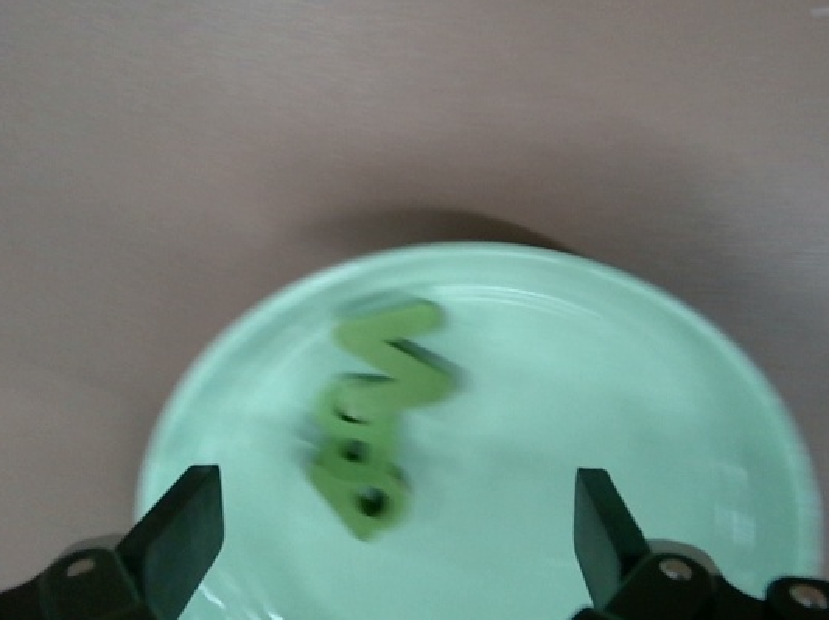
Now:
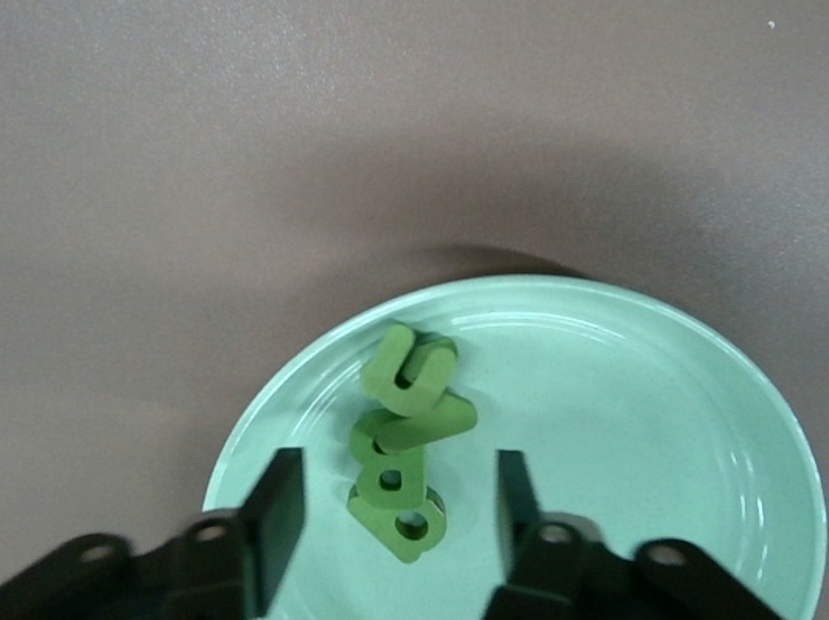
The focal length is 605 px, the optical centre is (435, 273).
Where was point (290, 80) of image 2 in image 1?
[298, 14]
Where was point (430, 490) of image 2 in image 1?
[395, 466]
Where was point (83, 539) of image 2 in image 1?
on the gripper
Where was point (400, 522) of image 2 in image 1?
[361, 497]
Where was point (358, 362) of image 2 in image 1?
[335, 321]
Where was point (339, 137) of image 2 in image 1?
[343, 81]
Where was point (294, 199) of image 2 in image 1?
[289, 142]
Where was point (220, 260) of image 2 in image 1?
[205, 197]
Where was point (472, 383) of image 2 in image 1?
[452, 357]
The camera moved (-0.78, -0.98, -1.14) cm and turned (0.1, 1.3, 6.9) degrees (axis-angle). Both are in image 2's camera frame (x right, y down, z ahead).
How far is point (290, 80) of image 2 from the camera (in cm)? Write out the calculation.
In image 1: (298, 14)
Lens distortion: small
Without the rotation = (298, 14) rotated by (-0.1, -1.3, -6.9) degrees = (253, 33)
Shift in y = 33 − 80 = -47 px
Pixels from centre = 33 − 273 = -240 px
Depth = (focal length × move down − pixels from centre × move ahead) ÷ shift = (605 × (-0.98) − (-240) × (-1.14)) ÷ (-47) = (-592.9 − 273.6) ÷ (-47) = -866.5 ÷ (-47) = 18.4 cm
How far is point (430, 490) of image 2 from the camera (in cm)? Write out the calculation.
In image 1: (395, 466)
Lens distortion: small
Without the rotation = (395, 466) rotated by (-0.1, -1.3, -6.9) degrees = (405, 472)
Shift in x = 405 − 430 = -25 px
Pixels from centre = 405 − 435 = -30 px
Depth = (focal length × move right − pixels from centre × move ahead) ÷ shift = (605 × (-0.78) − (-30) × (-1.14)) ÷ (-25) = (-471.9 − 34.2) ÷ (-25) = -506.1 ÷ (-25) = 20.2 cm
